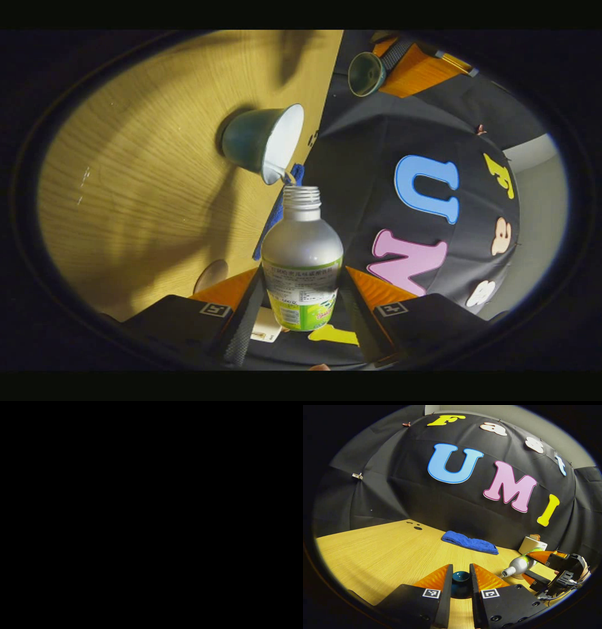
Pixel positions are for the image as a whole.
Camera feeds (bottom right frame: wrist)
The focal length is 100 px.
(1) How far does the camera sit from the folded blue towel at pixel [470, 545]? No need to be exact.
Solution: About 489 mm.
(2) In terms of depth, which comes first from the camera: the tilted bottle at pixel [519, 564] or the wooden table at pixel [387, 551]?
Solution: The tilted bottle.
(3) Estimate depth: the spot at pixel [403, 528]. No need to be exact.
Solution: About 481 mm.
(4) Please report the distance between the lens and the white toaster at pixel [532, 544]. No need to be exact.
Solution: About 478 mm.
(5) camera to the teal teacup lid at pixel [461, 578] distance pls
No need to be exact.
Solution: About 101 mm.
(6) Check whether the distance from the camera to the spot at pixel [459, 562] exceeds 700 mm. True or false?
Solution: False.
(7) What is the direct line distance between the white toaster at pixel [532, 544] and the folded blue towel at pixel [470, 545]? No need to be exact.
Solution: About 450 mm.
